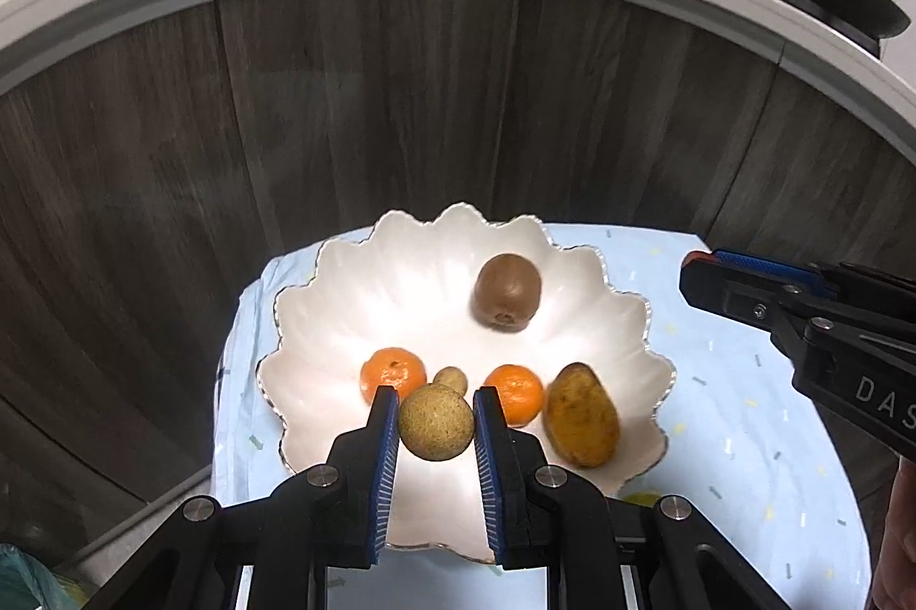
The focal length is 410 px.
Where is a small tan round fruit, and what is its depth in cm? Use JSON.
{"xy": [434, 414], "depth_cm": 10.8}
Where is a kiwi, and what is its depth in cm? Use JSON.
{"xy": [506, 299], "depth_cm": 32.2}
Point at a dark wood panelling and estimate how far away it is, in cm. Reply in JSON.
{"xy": [633, 111], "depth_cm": 48.0}
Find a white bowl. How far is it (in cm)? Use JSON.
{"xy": [401, 287], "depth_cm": 35.4}
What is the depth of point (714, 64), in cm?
35.7
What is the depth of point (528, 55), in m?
0.549
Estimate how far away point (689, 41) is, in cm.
36.4
